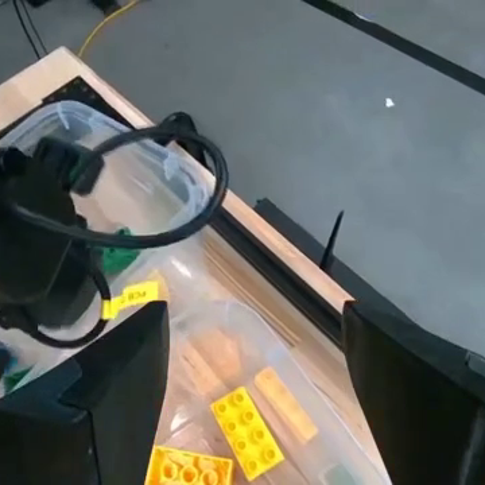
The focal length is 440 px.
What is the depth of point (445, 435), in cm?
6.6
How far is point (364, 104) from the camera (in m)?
1.648
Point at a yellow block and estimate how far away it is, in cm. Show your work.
Location: (255, 446)
Opposite edges: (230, 442), (264, 423)
Apparent size = √((264 − 230)² + (442 − 423)²) = 39 px
Actual size ≈ 3.2 cm
Distance from the camera = focal length × actual size / apparent size = 440 × 3.2 / 39 = 36.1 cm
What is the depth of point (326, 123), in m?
1.628
